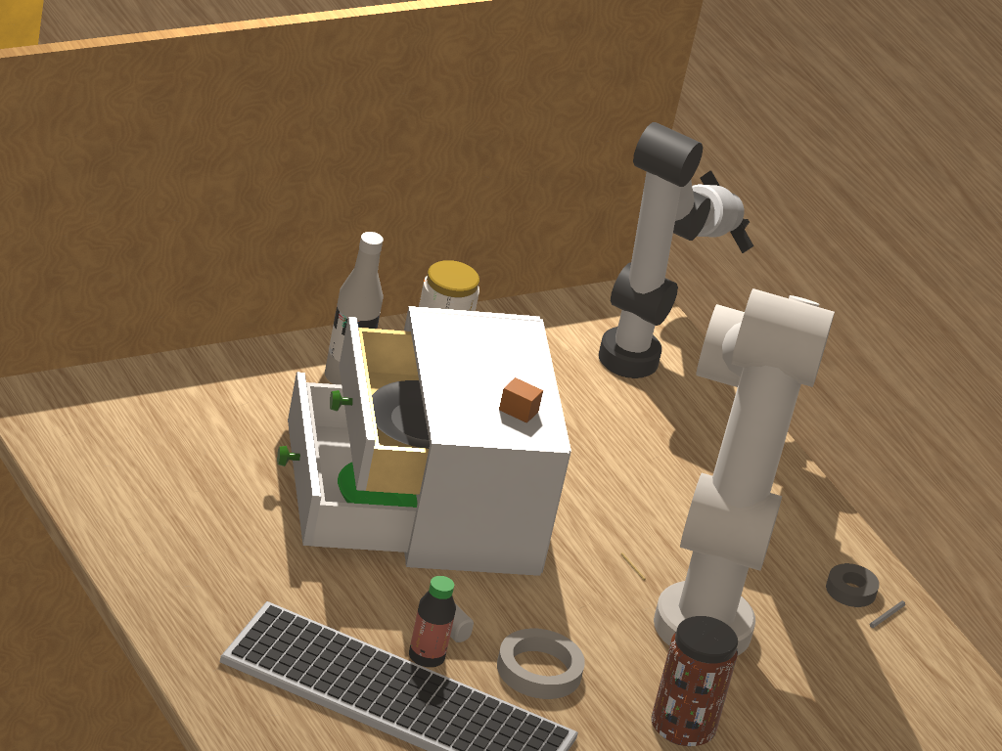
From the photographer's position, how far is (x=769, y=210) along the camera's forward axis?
7.630 m

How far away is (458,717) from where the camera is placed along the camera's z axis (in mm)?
4794

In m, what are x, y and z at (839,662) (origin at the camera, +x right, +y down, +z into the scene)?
(0.439, 0.373, 5.043)

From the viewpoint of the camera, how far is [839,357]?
725.6cm

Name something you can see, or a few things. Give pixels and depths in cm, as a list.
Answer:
- block [521, 400]: 498.8 cm

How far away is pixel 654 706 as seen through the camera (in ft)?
15.966

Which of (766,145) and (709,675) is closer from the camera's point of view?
(709,675)

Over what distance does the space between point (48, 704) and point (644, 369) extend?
1.025m

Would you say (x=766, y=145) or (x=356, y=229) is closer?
(x=356, y=229)

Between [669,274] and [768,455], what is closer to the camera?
[768,455]

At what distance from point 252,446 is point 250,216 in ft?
1.112

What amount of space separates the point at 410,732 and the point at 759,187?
310.8 centimetres

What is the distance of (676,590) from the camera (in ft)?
16.563

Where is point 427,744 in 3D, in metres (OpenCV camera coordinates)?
(-0.090, 0.452, 4.752)

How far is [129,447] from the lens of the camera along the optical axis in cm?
514.7

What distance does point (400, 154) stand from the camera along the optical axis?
17.686ft

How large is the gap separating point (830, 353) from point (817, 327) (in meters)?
2.435

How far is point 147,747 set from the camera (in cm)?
586.9
